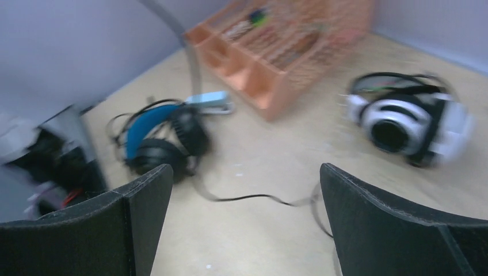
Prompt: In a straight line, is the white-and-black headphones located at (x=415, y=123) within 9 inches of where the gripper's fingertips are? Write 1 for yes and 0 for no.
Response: 0

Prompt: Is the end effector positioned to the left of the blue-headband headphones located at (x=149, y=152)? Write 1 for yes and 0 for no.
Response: 0

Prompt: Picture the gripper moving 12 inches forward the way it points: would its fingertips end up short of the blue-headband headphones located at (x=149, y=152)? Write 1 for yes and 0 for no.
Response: 0

